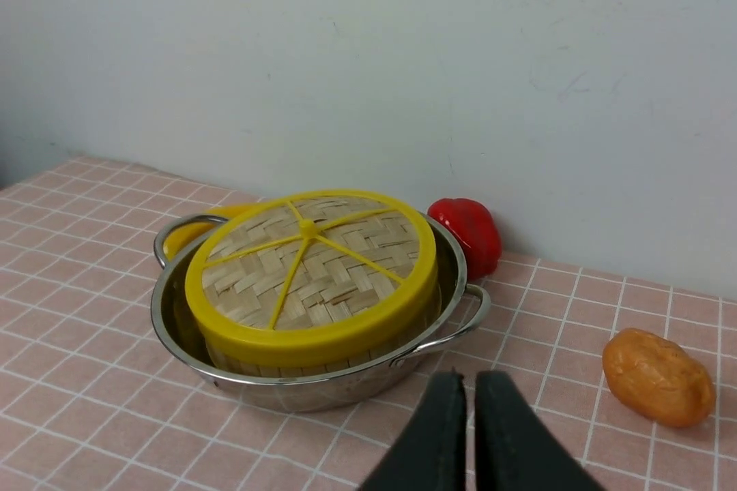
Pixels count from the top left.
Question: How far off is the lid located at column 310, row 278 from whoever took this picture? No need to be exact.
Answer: 21 in.

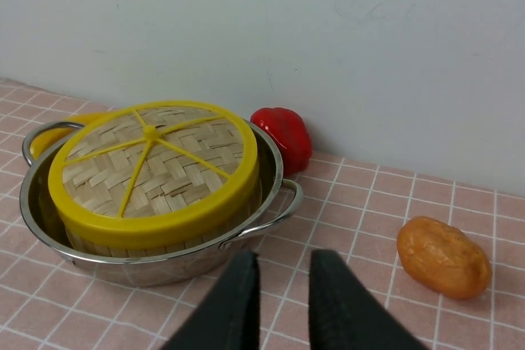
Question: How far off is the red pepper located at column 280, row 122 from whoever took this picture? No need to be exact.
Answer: 26 in.

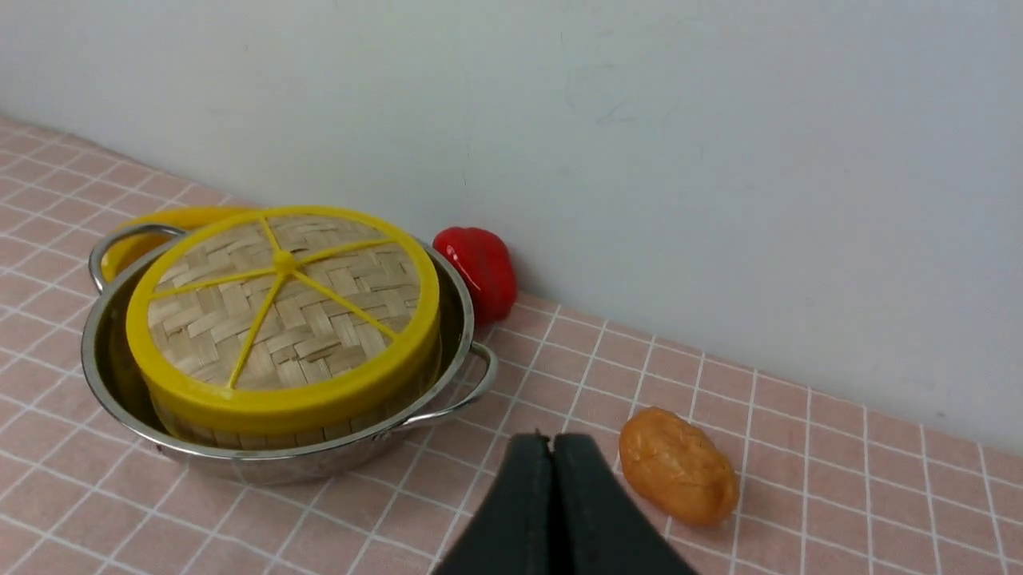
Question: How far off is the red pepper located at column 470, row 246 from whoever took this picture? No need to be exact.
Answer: 26 in.

